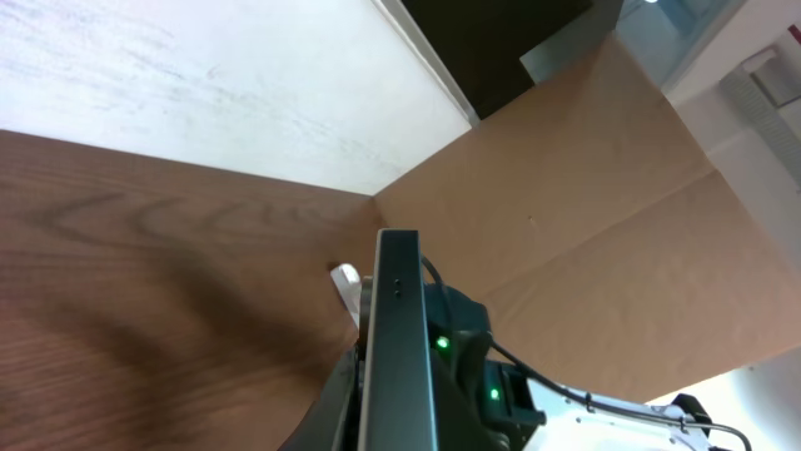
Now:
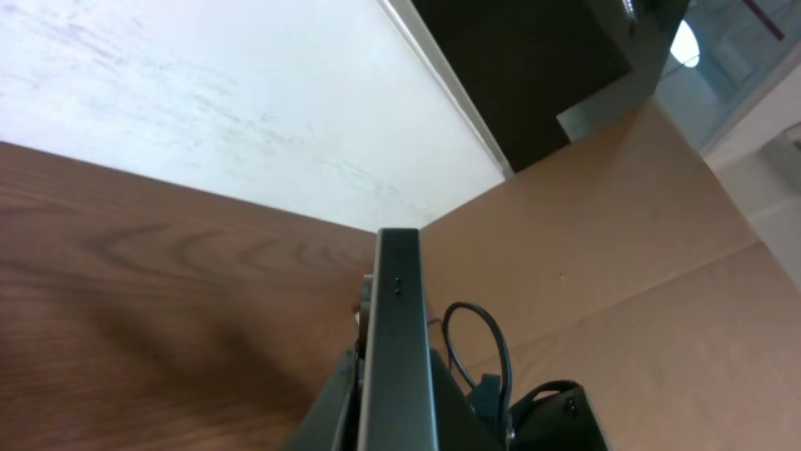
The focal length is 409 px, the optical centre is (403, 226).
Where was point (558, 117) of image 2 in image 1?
[521, 59]
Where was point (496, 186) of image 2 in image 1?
[462, 134]
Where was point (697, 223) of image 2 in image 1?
[658, 158]
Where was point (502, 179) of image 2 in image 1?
[468, 127]
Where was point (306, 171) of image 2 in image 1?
[263, 129]
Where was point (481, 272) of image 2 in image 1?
[453, 222]
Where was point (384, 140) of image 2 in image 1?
[343, 92]
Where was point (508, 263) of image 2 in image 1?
[479, 211]
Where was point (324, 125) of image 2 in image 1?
[277, 79]
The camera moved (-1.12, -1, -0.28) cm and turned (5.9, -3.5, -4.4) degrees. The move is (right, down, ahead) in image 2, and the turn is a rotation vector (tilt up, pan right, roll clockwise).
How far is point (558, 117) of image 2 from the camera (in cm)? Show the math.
In image 1: (521, 59)
Lens distortion: small
Corrected for the turn = (521, 59) rotated by (-5.9, 3.5, 4.4) degrees = (555, 114)
Parallax in x = 555 − 558 = -3 px, too small to triangulate
Estimated depth ≈ 96.9 cm
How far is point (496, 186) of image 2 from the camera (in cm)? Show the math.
In image 1: (462, 134)
Lens distortion: small
Corrected for the turn = (462, 134) rotated by (-5.9, 3.5, 4.4) degrees = (492, 182)
Parallax in x = 492 − 496 = -4 px, too small to triangulate
Estimated depth ≈ 115.7 cm
